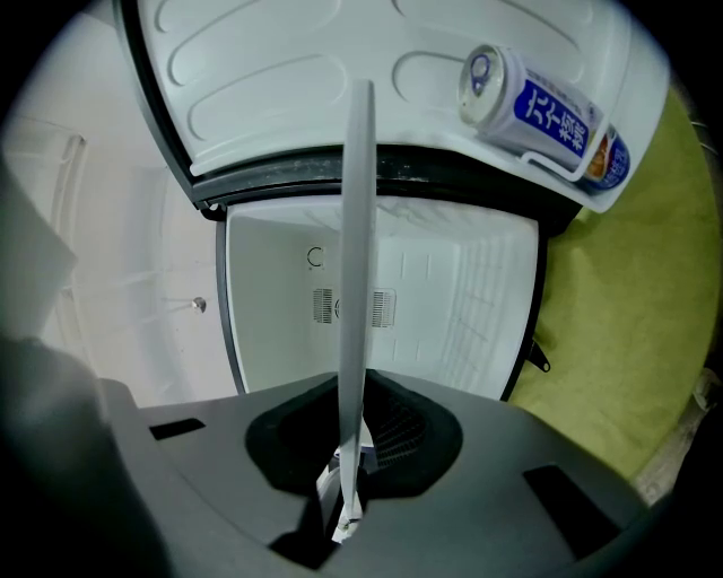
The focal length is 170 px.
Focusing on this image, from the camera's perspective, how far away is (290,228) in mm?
308

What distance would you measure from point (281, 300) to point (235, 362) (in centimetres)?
15.3

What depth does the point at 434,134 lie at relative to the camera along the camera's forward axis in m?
0.09

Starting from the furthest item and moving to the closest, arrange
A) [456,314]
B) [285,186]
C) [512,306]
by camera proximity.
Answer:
1. [456,314]
2. [512,306]
3. [285,186]

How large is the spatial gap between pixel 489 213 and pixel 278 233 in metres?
0.34

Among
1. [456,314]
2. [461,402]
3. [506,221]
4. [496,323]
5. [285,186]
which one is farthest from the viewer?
[456,314]

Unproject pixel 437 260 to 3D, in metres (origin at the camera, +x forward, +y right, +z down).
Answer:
(0.379, 0.185, -0.062)

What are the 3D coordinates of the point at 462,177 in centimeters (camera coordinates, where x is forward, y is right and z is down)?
(11.2, 8.4, -8.8)

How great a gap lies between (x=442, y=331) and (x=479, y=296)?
151mm

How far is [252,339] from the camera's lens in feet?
0.84

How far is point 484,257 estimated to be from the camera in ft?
0.90

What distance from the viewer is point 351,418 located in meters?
0.08

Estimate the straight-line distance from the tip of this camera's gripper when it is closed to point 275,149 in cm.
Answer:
17.5

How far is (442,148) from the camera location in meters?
0.09

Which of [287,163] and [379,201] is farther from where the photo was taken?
[379,201]

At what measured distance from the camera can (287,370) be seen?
0.37 metres

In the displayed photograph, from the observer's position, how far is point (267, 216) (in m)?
0.21

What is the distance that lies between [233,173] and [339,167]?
0.336 ft

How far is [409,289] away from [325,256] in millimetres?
216

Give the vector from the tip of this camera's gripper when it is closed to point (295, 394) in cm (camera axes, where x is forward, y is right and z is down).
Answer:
(-3.4, -2.5, 0.0)

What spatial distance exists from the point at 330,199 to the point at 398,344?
0.37m

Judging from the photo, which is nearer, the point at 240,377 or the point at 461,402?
the point at 461,402

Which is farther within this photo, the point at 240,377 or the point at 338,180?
the point at 240,377

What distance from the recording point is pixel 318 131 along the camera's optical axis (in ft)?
0.32

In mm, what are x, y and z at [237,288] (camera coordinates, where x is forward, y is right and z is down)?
(223, -181, 3)

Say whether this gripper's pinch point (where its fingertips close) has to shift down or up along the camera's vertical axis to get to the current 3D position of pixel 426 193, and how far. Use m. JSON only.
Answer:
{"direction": "up", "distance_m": 0.145}

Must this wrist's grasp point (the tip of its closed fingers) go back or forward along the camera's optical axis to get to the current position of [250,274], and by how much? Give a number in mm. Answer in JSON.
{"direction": "forward", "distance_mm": 140}
